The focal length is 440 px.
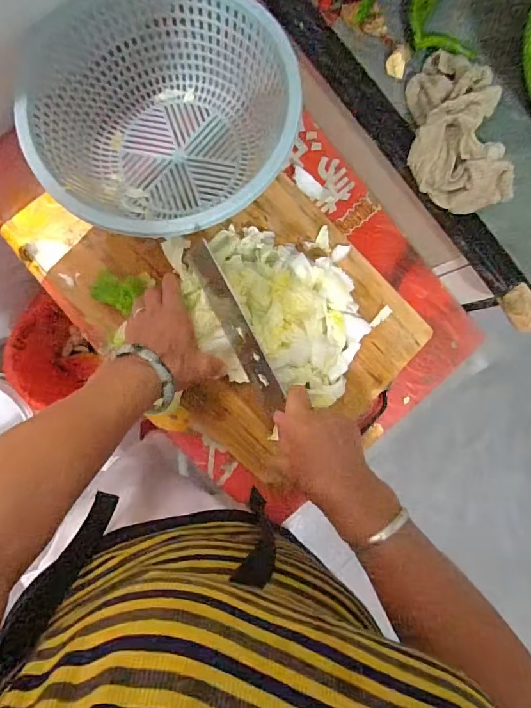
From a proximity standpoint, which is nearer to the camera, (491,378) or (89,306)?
(89,306)

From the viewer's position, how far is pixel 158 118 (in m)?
0.53

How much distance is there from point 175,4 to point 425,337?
1.563 ft

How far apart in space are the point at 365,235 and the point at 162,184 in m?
0.27

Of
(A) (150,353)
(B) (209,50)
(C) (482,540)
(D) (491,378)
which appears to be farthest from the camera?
(C) (482,540)

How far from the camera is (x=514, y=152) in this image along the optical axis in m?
0.46

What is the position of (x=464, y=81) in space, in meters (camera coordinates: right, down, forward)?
(0.186, -0.255, 0.409)

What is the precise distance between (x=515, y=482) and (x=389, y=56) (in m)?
1.31

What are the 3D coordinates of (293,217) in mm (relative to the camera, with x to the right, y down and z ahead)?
(36, -172, 551)

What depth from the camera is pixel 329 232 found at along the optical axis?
0.56m

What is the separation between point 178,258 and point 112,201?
12.0cm

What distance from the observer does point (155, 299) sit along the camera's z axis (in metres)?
0.47

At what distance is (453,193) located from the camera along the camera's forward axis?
1.398ft

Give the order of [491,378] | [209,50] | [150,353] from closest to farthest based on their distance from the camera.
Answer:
[150,353]
[209,50]
[491,378]

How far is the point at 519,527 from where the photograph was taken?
4.497 ft

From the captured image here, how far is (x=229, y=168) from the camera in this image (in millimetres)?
526

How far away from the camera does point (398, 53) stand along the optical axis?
432 millimetres

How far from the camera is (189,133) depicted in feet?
1.74

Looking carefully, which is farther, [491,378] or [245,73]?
[491,378]

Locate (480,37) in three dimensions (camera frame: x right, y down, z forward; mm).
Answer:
(218, -321, 442)

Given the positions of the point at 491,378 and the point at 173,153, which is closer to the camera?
the point at 173,153

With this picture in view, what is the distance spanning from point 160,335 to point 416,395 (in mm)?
360

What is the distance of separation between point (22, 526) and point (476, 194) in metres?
0.46
